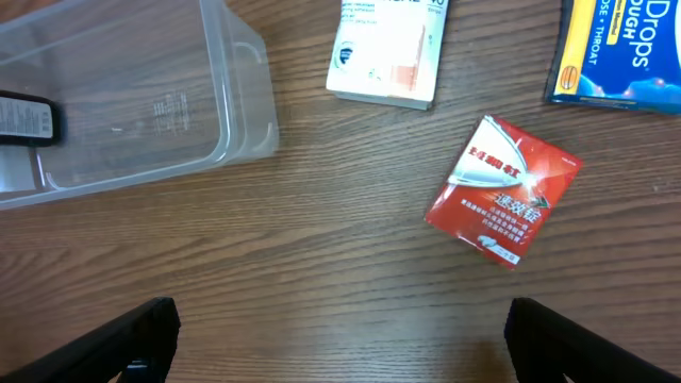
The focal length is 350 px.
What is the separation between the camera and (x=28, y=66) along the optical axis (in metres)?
0.315

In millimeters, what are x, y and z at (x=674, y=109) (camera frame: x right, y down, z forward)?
(207, -50, 211)

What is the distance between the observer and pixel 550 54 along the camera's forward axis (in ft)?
0.818

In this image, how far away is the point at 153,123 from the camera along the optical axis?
345 mm

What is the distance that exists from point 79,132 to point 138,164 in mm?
87

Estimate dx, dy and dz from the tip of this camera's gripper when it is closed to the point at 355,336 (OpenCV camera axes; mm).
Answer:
(16, 95, 209)

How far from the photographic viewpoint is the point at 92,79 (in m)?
0.361

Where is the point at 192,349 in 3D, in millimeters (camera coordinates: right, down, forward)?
(-150, 164, 353)

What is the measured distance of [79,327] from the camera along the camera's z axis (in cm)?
39.3

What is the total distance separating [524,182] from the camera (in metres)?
0.233

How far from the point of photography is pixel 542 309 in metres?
0.082

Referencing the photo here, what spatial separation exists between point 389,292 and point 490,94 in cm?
17.8

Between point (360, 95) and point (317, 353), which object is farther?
point (317, 353)

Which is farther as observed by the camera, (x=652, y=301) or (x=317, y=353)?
(x=317, y=353)

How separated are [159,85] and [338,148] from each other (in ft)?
0.642

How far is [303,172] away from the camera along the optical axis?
30.7 cm

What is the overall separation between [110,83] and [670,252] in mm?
507

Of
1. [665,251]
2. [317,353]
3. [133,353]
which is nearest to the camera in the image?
[133,353]

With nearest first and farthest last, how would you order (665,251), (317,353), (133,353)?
(133,353) < (665,251) < (317,353)

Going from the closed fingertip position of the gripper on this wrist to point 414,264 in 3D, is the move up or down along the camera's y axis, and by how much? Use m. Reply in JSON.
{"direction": "down", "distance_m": 0.027}

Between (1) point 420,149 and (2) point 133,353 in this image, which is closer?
(2) point 133,353

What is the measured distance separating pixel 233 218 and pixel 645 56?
32.9cm

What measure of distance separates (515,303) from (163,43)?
1.140 feet

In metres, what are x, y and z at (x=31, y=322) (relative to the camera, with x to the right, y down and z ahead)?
(-0.369, 0.160, 0.413)

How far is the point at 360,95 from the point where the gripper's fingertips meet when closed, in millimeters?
200

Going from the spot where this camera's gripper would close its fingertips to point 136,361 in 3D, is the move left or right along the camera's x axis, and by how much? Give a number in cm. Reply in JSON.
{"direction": "left", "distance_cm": 4.6}

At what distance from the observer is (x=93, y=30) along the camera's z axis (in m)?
0.275
